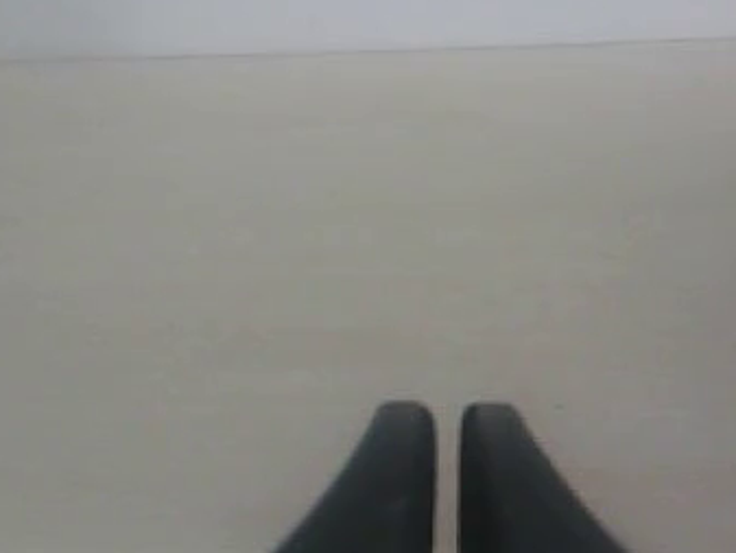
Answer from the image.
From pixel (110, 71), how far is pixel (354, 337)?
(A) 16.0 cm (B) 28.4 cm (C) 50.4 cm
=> B
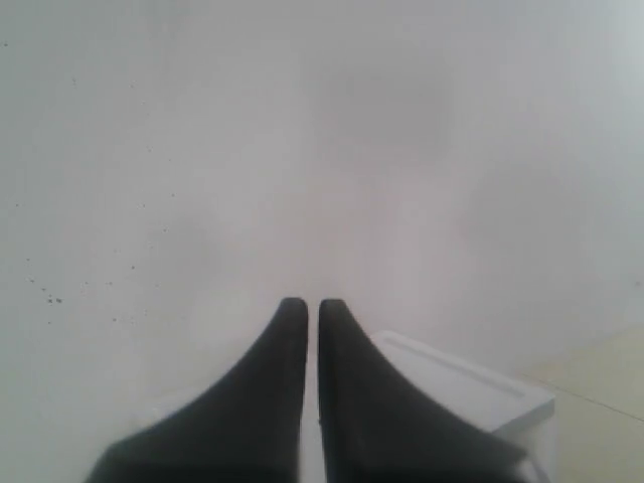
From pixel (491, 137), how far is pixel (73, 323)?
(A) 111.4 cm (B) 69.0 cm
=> B
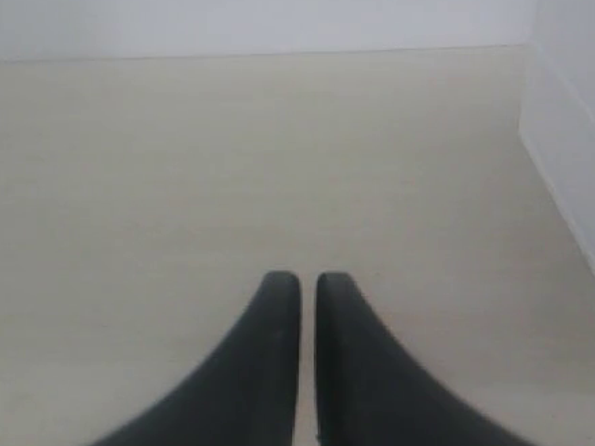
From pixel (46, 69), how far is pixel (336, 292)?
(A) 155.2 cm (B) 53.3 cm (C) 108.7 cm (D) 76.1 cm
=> B
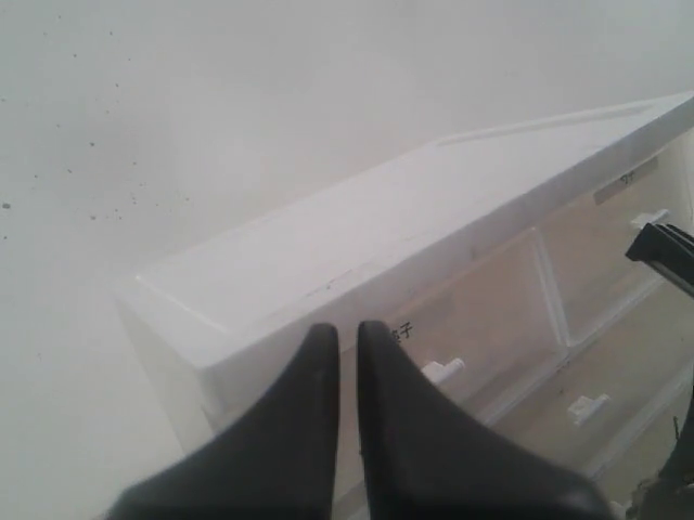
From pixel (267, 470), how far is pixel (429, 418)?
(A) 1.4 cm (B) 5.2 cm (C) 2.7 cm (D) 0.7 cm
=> C
